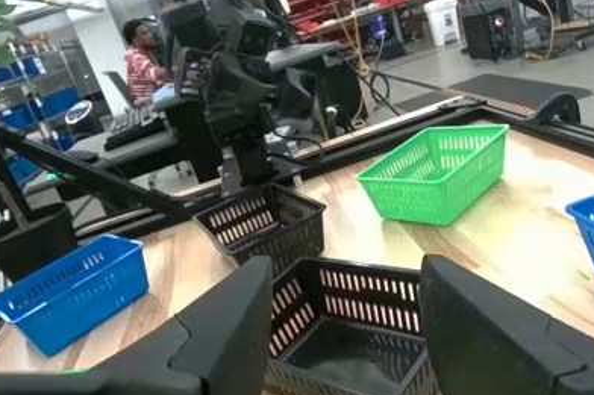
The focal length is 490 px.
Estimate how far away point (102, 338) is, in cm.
49.9
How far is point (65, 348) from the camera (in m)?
0.499
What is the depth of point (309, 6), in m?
4.224
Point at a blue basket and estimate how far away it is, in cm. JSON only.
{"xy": [64, 298], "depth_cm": 50.3}
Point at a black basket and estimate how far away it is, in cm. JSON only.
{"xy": [347, 347], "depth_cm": 37.4}
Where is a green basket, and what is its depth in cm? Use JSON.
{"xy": [425, 165], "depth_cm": 62.5}
